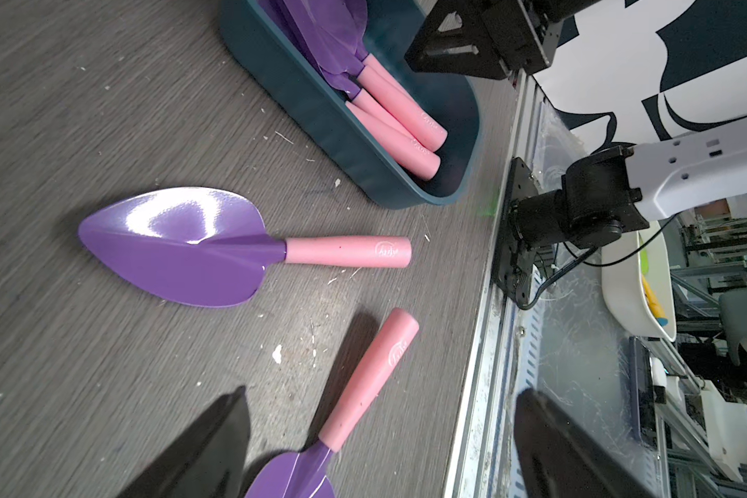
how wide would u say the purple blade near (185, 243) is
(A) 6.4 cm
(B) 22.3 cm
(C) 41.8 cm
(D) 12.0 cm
A
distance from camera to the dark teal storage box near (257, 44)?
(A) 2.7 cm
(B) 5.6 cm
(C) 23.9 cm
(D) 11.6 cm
C
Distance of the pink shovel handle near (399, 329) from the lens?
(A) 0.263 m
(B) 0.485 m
A
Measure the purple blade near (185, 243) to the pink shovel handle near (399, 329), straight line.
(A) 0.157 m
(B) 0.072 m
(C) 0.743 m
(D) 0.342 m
A
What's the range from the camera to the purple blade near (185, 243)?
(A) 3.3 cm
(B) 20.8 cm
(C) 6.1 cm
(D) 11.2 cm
B
